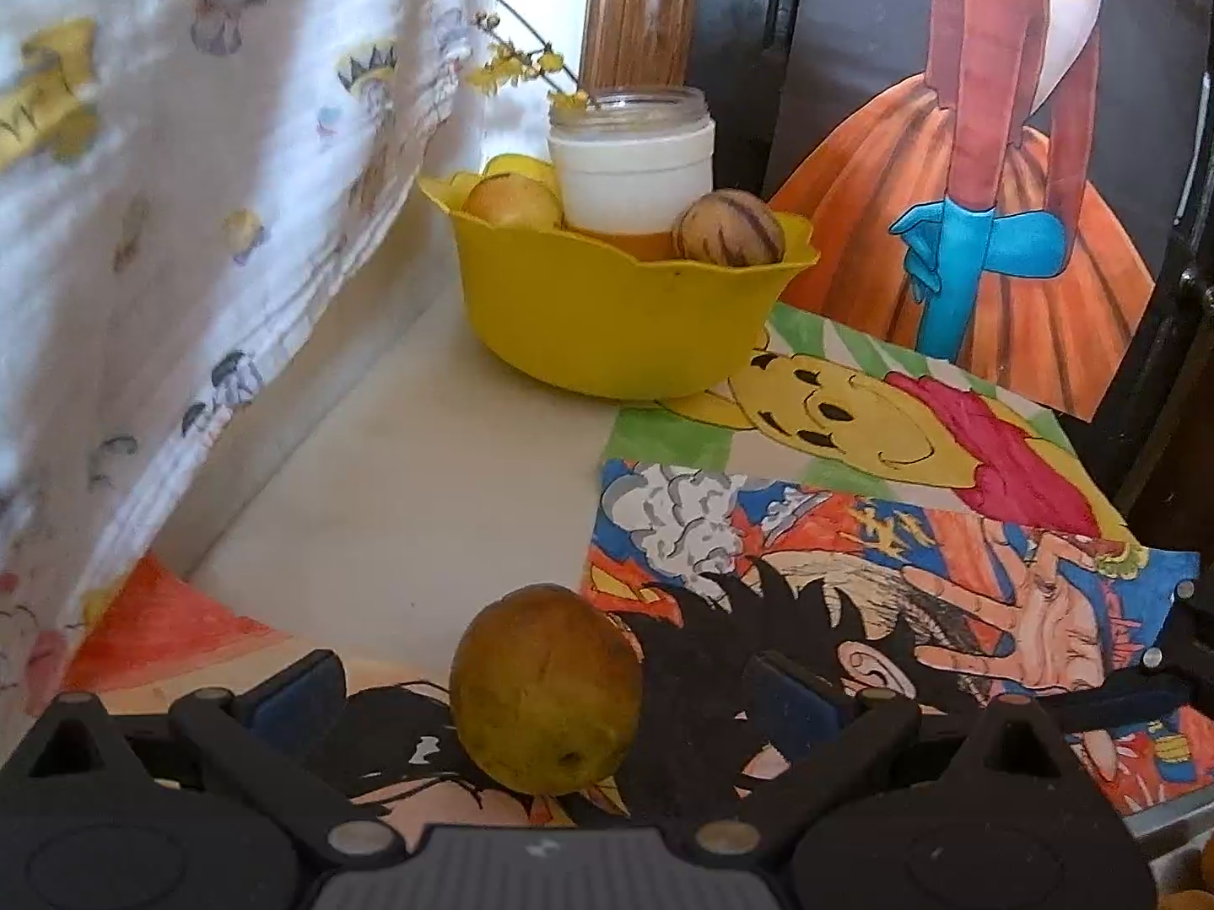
(1) Width across the yellow-green fruit located at 546,687, please. Measure in cm.
Solution: 5.0 cm
(2) the depth at the yellow-green fruit located at 546,687? Measure in cm.
Solution: 14.2 cm
